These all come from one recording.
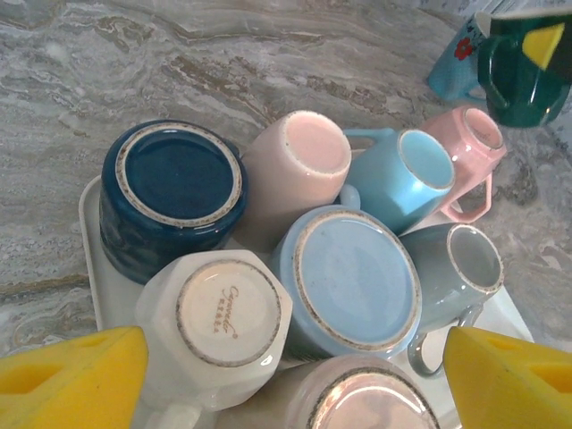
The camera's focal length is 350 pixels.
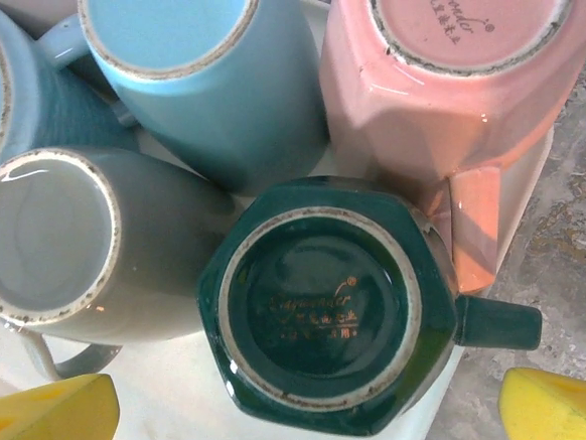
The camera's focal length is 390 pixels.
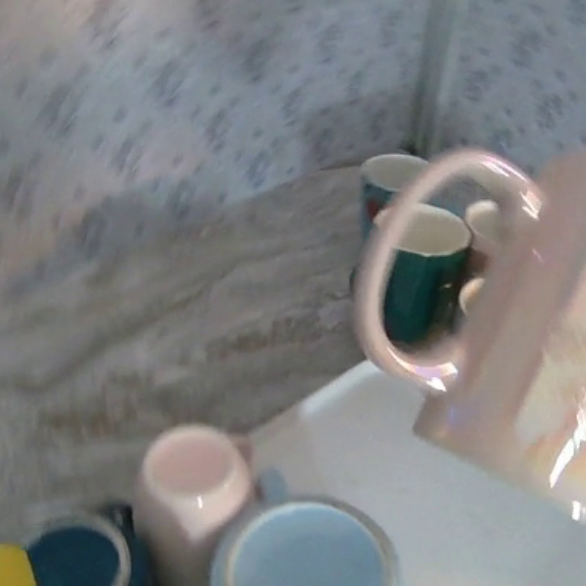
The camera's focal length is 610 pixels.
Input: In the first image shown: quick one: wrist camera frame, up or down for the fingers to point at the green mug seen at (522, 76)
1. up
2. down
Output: 1. up
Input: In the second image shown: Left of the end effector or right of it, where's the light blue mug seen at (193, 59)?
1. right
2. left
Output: 2. left
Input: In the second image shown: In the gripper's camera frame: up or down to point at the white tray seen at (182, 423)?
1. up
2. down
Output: 2. down
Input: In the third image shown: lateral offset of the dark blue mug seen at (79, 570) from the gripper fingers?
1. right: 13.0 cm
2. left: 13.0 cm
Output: 2. left: 13.0 cm
